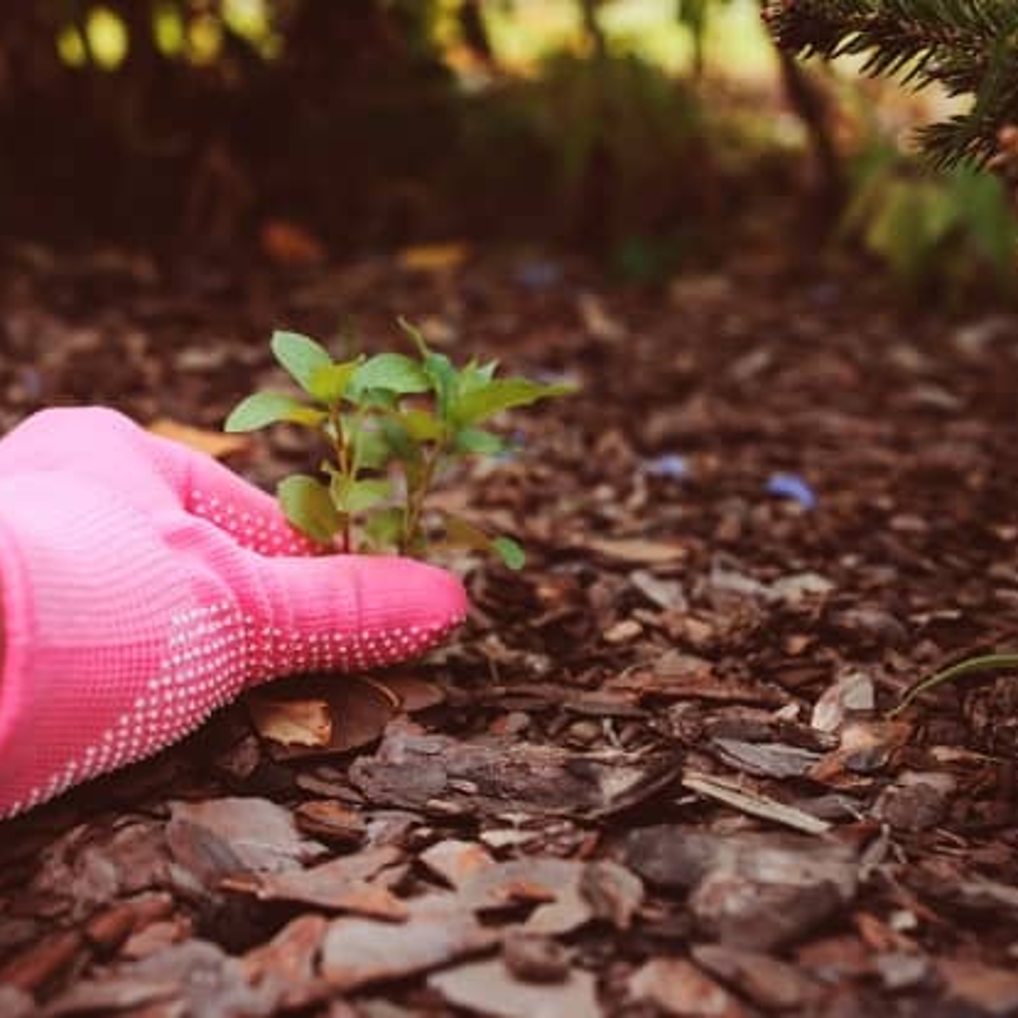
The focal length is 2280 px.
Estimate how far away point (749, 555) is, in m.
0.65
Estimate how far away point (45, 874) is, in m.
0.50
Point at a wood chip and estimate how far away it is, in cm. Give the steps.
Location: (506, 776)
Edge pixels: (349, 771), (670, 781)
Apparent span = √((670 − 349)² + (781 − 771)²) = 321 px
Real span ≈ 7.4 cm
Distance from the camera = focal length × real span ÷ apparent span = 2280 × 7.4 ÷ 321 = 52.6 cm
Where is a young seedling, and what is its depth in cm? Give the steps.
Location: (386, 440)
Edge pixels: (224, 428), (572, 391)
Apparent span = √((572 − 224)² + (428 − 391)²) = 350 px
Real span ≈ 8.5 cm
Distance from the camera = focal length × real span ÷ apparent span = 2280 × 8.5 ÷ 350 = 55.4 cm
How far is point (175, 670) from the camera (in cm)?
52.2
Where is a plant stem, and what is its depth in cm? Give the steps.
Location: (344, 472)
Edge pixels: (337, 403), (349, 553)
Apparent span = √((349 − 337)² + (553 − 403)²) = 150 px
Real span ≈ 3.8 cm
Distance from the camera = focal length × real span ÷ apparent span = 2280 × 3.8 ÷ 150 = 57.8 cm
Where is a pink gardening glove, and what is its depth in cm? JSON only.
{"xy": [145, 609], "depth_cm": 51.9}
